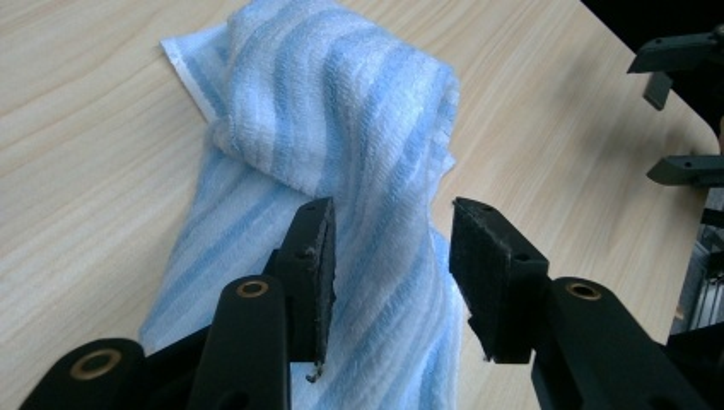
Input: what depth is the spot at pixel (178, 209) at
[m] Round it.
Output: It's 0.18 m away.
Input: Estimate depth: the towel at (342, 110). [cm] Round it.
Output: 13 cm, roughly.
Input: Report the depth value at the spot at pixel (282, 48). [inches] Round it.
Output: Depth: 5 in.
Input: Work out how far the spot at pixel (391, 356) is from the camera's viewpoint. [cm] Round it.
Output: 14 cm or so.
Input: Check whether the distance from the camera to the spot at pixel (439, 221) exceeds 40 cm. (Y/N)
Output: N
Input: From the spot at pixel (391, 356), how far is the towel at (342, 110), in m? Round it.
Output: ~0.09 m
